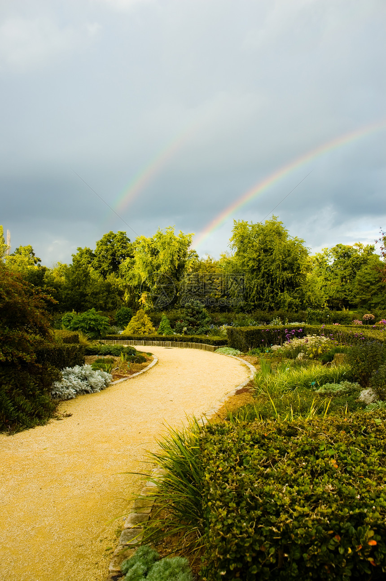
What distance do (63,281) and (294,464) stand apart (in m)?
27.8

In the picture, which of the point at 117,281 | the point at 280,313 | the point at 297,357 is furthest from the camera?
the point at 117,281

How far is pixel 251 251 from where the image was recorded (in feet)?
72.2

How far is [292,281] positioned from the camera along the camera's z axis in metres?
21.2

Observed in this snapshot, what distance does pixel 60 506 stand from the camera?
285cm

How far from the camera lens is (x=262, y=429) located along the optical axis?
8.00 ft

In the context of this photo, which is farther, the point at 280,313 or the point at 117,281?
the point at 117,281

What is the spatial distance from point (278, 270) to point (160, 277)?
10.7 metres

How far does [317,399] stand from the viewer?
4.45 m

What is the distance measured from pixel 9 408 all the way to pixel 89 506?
2.54 meters

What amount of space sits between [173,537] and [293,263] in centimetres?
2017

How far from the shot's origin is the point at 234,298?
2269 centimetres

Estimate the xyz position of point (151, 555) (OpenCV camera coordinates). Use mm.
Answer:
(-257, 1640, 2088)

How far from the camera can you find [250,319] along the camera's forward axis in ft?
57.8

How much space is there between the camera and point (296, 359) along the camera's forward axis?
8.62 metres

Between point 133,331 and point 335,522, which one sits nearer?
point 335,522

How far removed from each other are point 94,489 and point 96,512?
1.30 ft

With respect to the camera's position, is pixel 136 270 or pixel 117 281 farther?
pixel 117 281

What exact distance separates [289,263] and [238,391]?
1595cm

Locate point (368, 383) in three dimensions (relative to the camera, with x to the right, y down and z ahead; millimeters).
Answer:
(2902, 1538, 5574)

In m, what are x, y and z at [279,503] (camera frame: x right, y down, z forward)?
(0.40, 1.00, 1.58)

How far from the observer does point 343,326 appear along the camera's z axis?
11.9 meters

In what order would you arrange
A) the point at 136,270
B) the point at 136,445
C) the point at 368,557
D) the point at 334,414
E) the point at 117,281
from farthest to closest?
the point at 117,281 > the point at 136,270 > the point at 136,445 > the point at 334,414 > the point at 368,557
